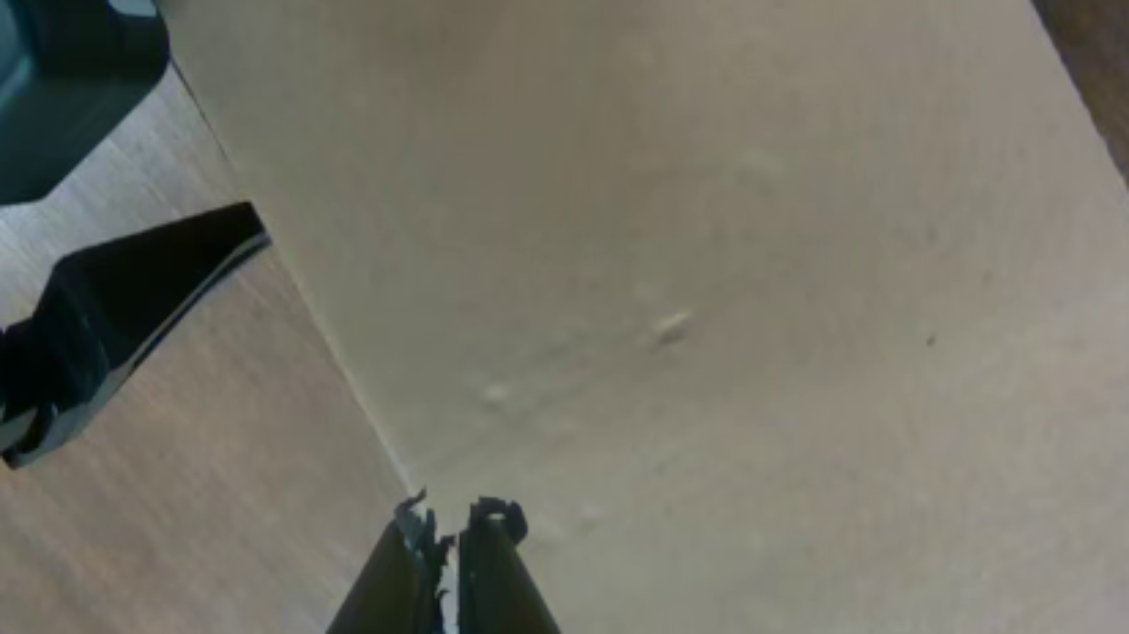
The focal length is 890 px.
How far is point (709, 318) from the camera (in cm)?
15.3
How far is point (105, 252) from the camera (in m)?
0.17
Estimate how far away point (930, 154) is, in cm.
15.5
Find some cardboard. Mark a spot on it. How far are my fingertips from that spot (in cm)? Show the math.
Where the fingertips would meet: at (447, 561), depth ≈ 9.5 cm
Cardboard: at (665, 151), depth ≈ 15.3 cm
Ahead = object depth − fingertip depth = 15.3 − 9.5 = 5.8 cm
Right of the fingertips ≈ 3.8 cm
Down from the fingertips ≈ -4.9 cm
Distance = √(ahead² + right² + down²) = √(5.8² + 3.8² + (-4.9)²) = 8.5 cm
